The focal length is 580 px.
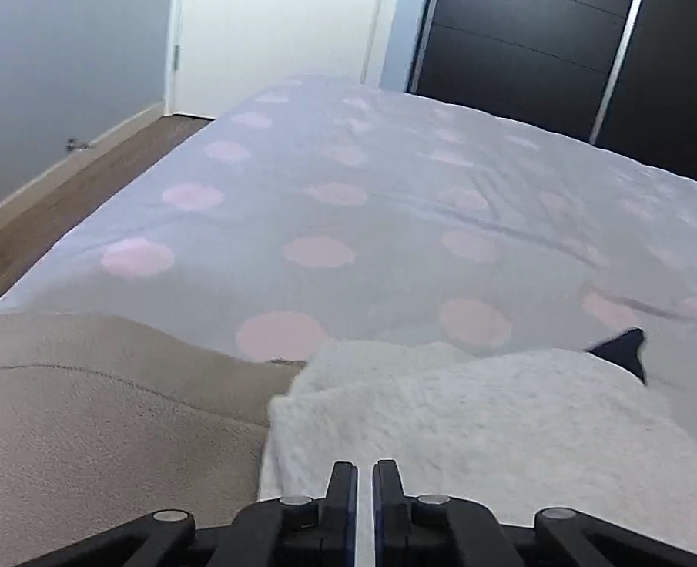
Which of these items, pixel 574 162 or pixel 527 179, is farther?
pixel 574 162

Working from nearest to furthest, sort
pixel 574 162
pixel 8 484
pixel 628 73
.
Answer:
pixel 8 484 → pixel 574 162 → pixel 628 73

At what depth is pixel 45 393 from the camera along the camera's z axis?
0.25 meters

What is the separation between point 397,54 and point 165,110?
1.05 metres

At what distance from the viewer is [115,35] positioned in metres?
1.81

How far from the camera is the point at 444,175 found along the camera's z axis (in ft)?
2.72

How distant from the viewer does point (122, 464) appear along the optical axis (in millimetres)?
238

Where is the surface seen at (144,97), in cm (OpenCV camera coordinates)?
(-83.5, -77.5, 217.1)

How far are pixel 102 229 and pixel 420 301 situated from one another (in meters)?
0.34

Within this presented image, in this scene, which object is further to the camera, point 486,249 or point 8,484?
point 486,249

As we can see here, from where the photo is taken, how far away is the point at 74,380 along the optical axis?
266mm

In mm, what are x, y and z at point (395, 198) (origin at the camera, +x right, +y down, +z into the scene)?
(59, -109, 727)

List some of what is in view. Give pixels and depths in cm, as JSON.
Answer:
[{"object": "beige garment", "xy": [60, 441], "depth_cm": 23.7}]

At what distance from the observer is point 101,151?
197.2 cm

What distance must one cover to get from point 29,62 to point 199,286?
4.535ft

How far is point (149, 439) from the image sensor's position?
25.2 centimetres

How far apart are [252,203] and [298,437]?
46.6cm

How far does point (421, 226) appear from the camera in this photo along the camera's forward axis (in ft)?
2.20
